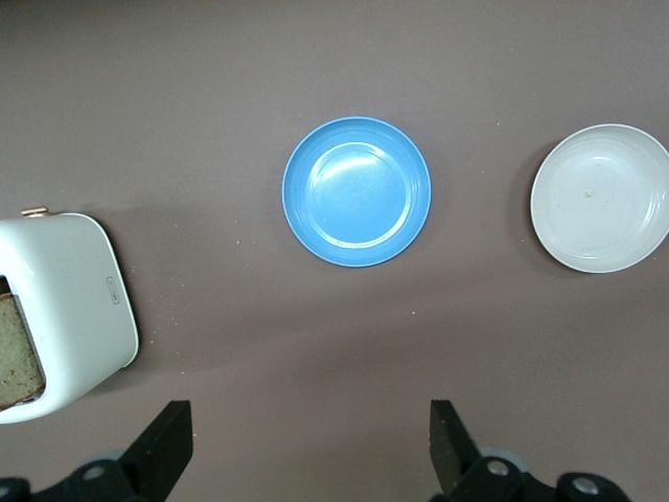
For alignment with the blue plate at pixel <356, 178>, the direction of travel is right.
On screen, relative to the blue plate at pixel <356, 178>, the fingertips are lower.
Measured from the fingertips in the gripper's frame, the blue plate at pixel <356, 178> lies 0.04 metres right, 0.13 metres up and 0.41 metres forward.
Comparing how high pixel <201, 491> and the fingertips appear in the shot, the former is lower.
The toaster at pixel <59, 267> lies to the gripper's left.
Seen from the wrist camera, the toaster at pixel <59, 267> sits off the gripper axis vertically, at 0.02 metres up.
